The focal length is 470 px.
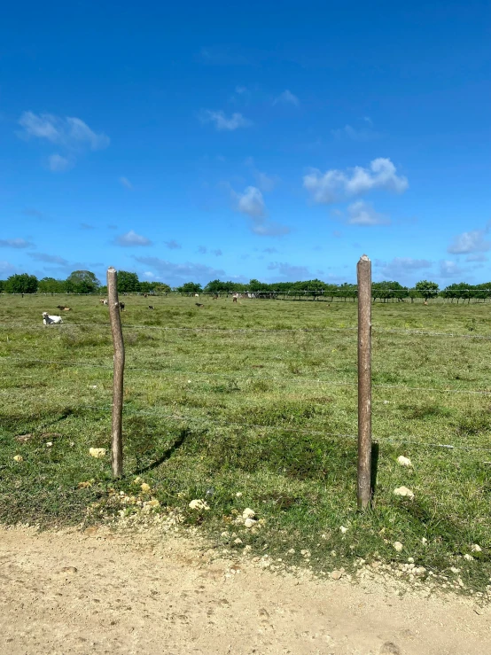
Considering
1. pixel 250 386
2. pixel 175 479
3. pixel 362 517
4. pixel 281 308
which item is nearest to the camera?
pixel 362 517

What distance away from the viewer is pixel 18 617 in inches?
145

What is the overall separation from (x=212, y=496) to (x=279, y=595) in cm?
177

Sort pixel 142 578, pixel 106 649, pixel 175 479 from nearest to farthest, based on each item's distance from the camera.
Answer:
pixel 106 649
pixel 142 578
pixel 175 479

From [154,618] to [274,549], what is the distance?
1.32 meters

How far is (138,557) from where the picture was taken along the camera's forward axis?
177 inches

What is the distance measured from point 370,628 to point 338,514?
4.97ft

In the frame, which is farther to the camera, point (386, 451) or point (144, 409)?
point (144, 409)

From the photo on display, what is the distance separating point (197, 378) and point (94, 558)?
8.56 meters

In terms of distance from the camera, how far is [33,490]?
570 centimetres

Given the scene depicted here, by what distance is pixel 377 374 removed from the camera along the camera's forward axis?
13.5 m

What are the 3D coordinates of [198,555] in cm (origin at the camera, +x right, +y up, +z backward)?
(-46, -221, -454)

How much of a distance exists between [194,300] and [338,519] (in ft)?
214

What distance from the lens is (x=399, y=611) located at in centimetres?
381

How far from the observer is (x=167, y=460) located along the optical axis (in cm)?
671

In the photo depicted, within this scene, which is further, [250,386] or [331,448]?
[250,386]

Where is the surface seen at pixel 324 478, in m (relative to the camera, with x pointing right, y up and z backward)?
(1.03, -1.95, -6.08)

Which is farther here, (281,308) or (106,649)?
(281,308)

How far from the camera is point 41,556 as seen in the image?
449cm

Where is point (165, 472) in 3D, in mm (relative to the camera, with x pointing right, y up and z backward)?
(-1076, -1949, -6285)

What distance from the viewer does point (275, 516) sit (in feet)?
16.8

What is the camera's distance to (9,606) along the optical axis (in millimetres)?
3809

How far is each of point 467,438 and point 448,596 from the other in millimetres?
4497
